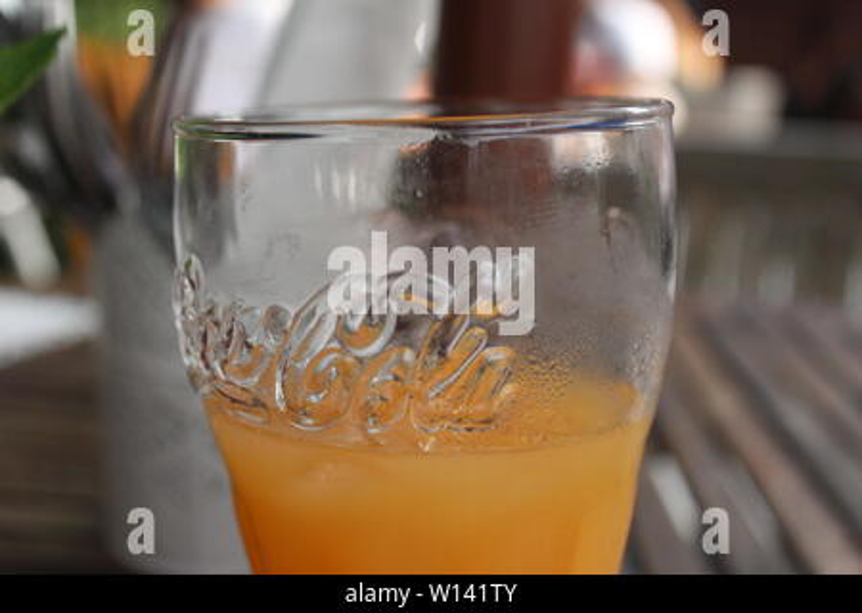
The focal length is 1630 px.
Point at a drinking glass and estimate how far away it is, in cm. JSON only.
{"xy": [428, 326], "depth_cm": 26.8}
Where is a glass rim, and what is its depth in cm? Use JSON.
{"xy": [422, 119], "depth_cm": 25.6}
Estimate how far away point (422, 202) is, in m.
0.267
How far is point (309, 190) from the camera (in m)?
0.266
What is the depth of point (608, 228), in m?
0.269
